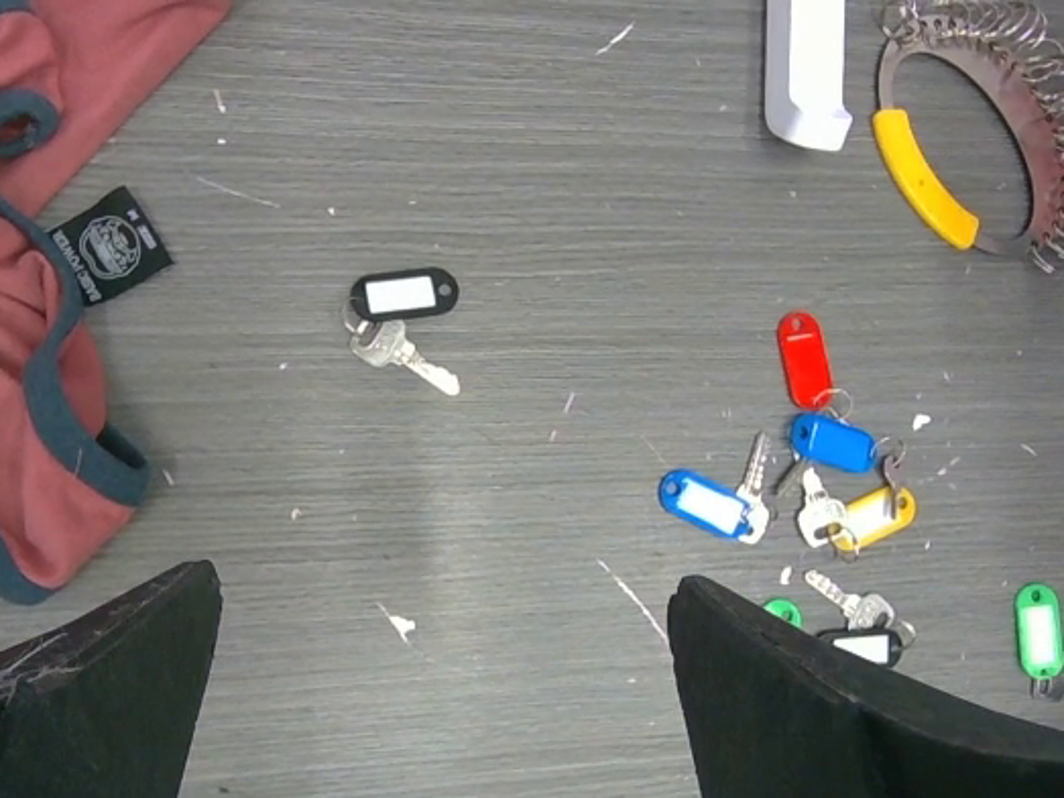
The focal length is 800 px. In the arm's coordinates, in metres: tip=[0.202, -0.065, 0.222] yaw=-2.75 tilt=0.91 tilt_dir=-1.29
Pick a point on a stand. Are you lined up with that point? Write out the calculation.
Stand: at (806, 72)
Going straight down, the gripper lands at: (380, 540)
Error right in the picture ≈ 0.191 m
Error up in the picture ≈ 0.216 m
Picture right, in the arm's axes = (cos(yaw), sin(yaw)) = (cos(-2.75), sin(-2.75)) = (-0.924, -0.382)
Picture up, in the arm's axes = (-sin(yaw), cos(yaw)) = (0.382, -0.924)
Move = error right · picture right + error up · picture up = 0.191 · (-0.924, -0.382) + 0.216 · (0.382, -0.924) = (-0.094, -0.273) m
Goal = tip + move = (0.202, -0.065) + (-0.094, -0.273) = (0.108, -0.338) m
Distance to move = √((-0.094)² + (-0.273)²) = 0.289 m
Lined up (within 0.02 m)? 0.289 ≥ 0.02, so no
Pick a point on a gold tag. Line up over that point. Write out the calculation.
Gold tag: at (873, 520)
Going straight down, the gripper lands at: (380, 540)
Error right in the picture ≈ 0.242 m
Error up in the picture ≈ 0.012 m
Picture right, in the arm's axes = (cos(yaw), sin(yaw)) = (cos(-2.75), sin(-2.75)) = (-0.924, -0.382)
Picture up, in the arm's axes = (-sin(yaw), cos(yaw)) = (0.382, -0.924)
Move = error right · picture right + error up · picture up = 0.242 · (-0.924, -0.382) + 0.012 · (0.382, -0.924) = (-0.219, -0.104) m
Goal = tip + move = (0.202, -0.065) + (-0.219, -0.104) = (-0.017, -0.169) m
Distance to move = √((-0.219)² + (-0.104)²) = 0.242 m
Lined up to begin with (within 0.02 m)? 0.242 ≥ 0.02, so no
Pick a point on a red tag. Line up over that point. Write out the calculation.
Red tag: at (800, 355)
Going straight down, the gripper lands at: (380, 540)
Error right in the picture ≈ 0.202 m
Error up in the picture ≈ 0.091 m
Picture right, in the arm's axes = (cos(yaw), sin(yaw)) = (cos(-2.75), sin(-2.75)) = (-0.924, -0.382)
Picture up, in the arm's axes = (-sin(yaw), cos(yaw)) = (0.382, -0.924)
Move = error right · picture right + error up · picture up = 0.202 · (-0.924, -0.382) + 0.091 · (0.382, -0.924) = (-0.152, -0.161) m
Goal = tip + move = (0.202, -0.065) + (-0.152, -0.161) = (0.050, -0.226) m
Distance to move = √((-0.152)² + (-0.161)²) = 0.221 m
Lined up to begin with (within 0.02 m)? 0.221 ≥ 0.02, so no
